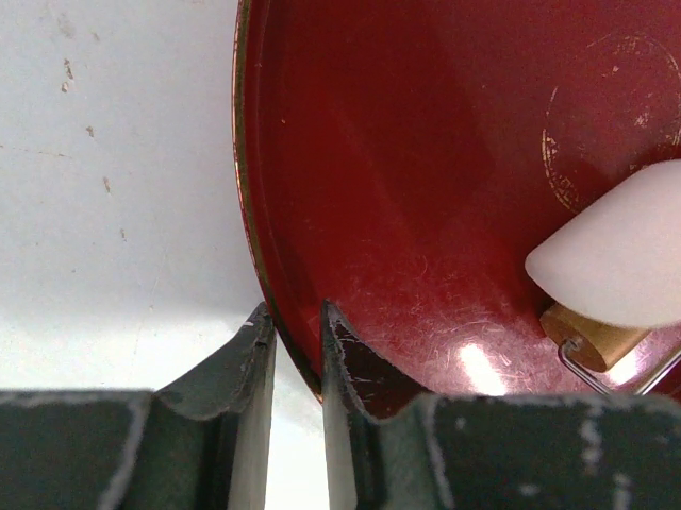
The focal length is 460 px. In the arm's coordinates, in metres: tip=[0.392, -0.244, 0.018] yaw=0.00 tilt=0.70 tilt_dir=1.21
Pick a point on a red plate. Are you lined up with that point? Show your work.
Red plate: pixel (442, 119)
Going straight down, the gripper lands at: (298, 313)
Gap right in the image ≈ 0.049 m
Gap up in the image ≈ 0.062 m
Image right, in the arm's axes = (cos(yaw), sin(yaw)) = (cos(0.00), sin(0.00)) = (1.000, 0.000)
Image up, in the arm's axes = (-sin(yaw), cos(yaw)) = (0.000, 1.000)
Move = gap right × image right + gap up × image up = 0.049 × (1.000, 0.000) + 0.062 × (0.000, 1.000) = (0.049, 0.062) m
Goal = tip + move = (0.392, -0.244) + (0.049, 0.062) = (0.441, -0.182) m
Distance to move = √(0.049² + 0.062²) = 0.079 m
Lined up (within 0.02 m)? 0.079 ≥ 0.02, so no
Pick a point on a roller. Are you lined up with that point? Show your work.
Roller: pixel (643, 265)
Going straight down, the gripper lands at: (298, 313)
Gap right in the image ≈ 0.118 m
Gap up in the image ≈ 0.013 m
Image right, in the arm's axes = (cos(yaw), sin(yaw)) = (cos(0.00), sin(0.00)) = (1.000, 0.000)
Image up, in the arm's axes = (-sin(yaw), cos(yaw)) = (0.000, 1.000)
Move = gap right × image right + gap up × image up = 0.118 × (1.000, 0.000) + 0.013 × (0.000, 1.000) = (0.118, 0.013) m
Goal = tip + move = (0.392, -0.244) + (0.118, 0.013) = (0.510, -0.231) m
Distance to move = √(0.118² + 0.013²) = 0.119 m
Lined up (within 0.02 m)? 0.119 ≥ 0.02, so no
